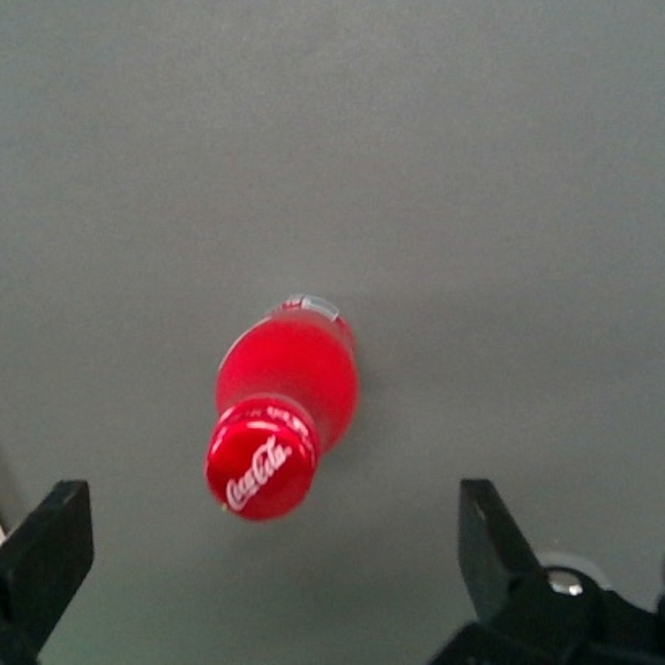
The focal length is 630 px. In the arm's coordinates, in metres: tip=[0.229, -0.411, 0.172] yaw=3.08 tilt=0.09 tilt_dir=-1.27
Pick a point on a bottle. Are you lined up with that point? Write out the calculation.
Bottle: pixel (287, 377)
Where the gripper would land: (268, 491)
Gap right in the picture ≈ 0.003 m
Gap up in the picture ≈ 0.021 m
Picture right, in the arm's axes = (cos(yaw), sin(yaw)) = (cos(3.08), sin(3.08)) = (-0.998, 0.062)
Picture up, in the arm's axes = (-sin(yaw), cos(yaw)) = (-0.062, -0.998)
Move = gap right × picture right + gap up × picture up = 0.003 × (-0.998, 0.062) + 0.021 × (-0.062, -0.998) = (-0.004, -0.021) m
Target = tip + move = (0.229, -0.411) + (-0.004, -0.021) = (0.225, -0.432) m
Length of the move = √((-0.004)² + (-0.021)²) = 0.021 m
Lined up (within 0.02 m)? 0.021 ≥ 0.02, so no
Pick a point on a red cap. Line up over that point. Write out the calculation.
Red cap: pixel (261, 454)
Where the gripper would land: (268, 491)
Gap right in the picture ≈ -0.001 m
Gap up in the picture ≈ 0.011 m
Picture right, in the arm's axes = (cos(yaw), sin(yaw)) = (cos(3.08), sin(3.08)) = (-0.998, 0.062)
Picture up, in the arm's axes = (-sin(yaw), cos(yaw)) = (-0.062, -0.998)
Move = gap right × picture right + gap up × picture up = -0.001 × (-0.998, 0.062) + 0.011 × (-0.062, -0.998) = (0.000, -0.011) m
Target = tip + move = (0.229, -0.411) + (0.000, -0.011) = (0.229, -0.422) m
Length of the move = √(0.000² + (-0.011)²) = 0.011 m
Lined up already (within 0.02 m)? 0.011 < 0.02, so yes
